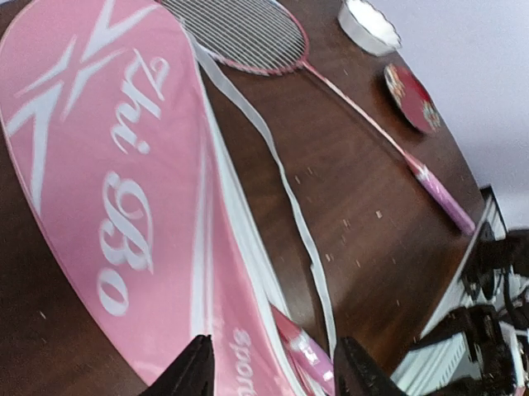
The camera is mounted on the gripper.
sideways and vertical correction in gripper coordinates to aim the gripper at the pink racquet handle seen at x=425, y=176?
right: 0.236 m; down: 0.032 m
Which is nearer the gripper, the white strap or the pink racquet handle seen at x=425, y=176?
the white strap
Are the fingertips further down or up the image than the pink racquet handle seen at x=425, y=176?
down
